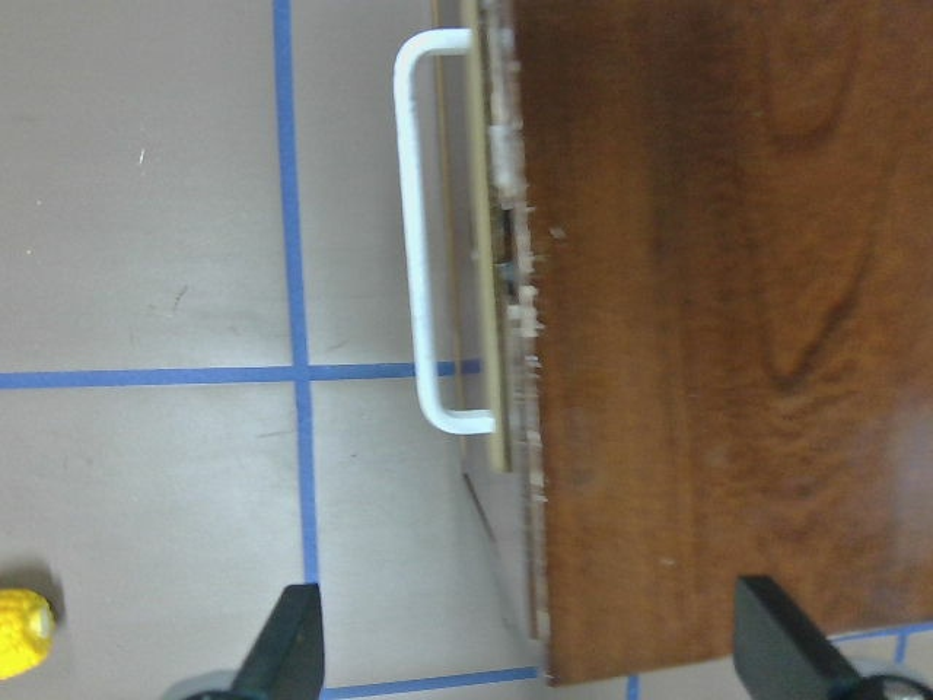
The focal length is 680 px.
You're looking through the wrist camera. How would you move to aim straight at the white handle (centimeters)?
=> Left 2.5 cm and up 16.4 cm.
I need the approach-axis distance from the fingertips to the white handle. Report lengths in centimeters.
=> 11.9 cm.
